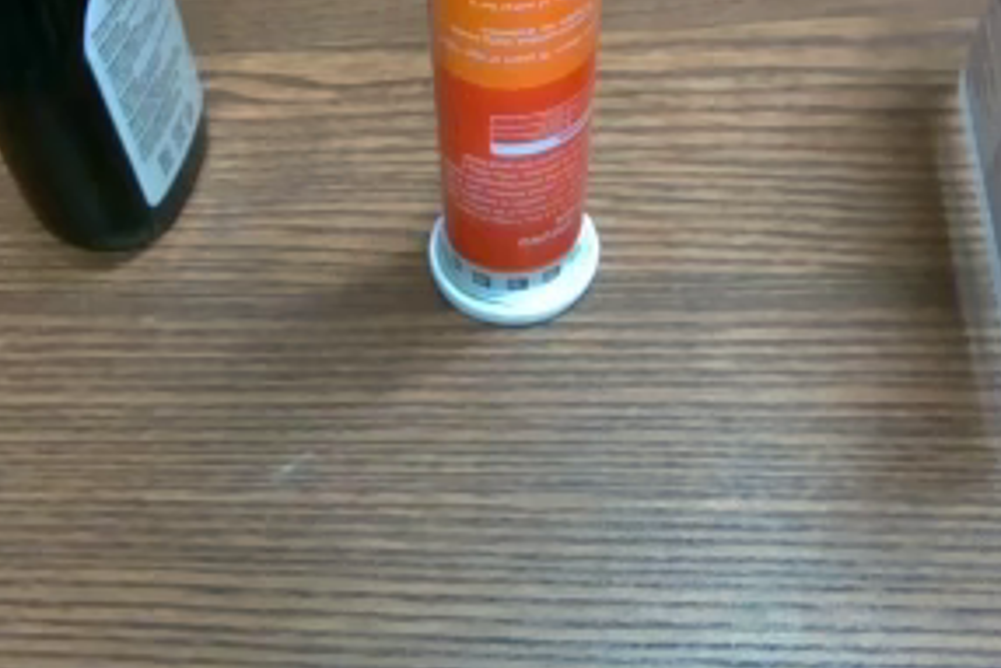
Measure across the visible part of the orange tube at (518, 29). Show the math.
Real span: about 2.6 cm
Edges: (432, 29), (600, 29)
Span in pixels = 600 - 432 = 168 px
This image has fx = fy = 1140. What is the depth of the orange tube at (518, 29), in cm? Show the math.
Depth = focal length * real span / span in pixels = 1140 * 2.6 / 168 = 17.6 cm
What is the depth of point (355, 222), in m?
0.247
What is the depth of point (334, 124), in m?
0.264
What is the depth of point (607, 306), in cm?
23.0
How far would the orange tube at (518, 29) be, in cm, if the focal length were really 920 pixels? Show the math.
Depth = focal length * real span / span in pixels = 920 * 2.6 / 168 = 14.2 cm
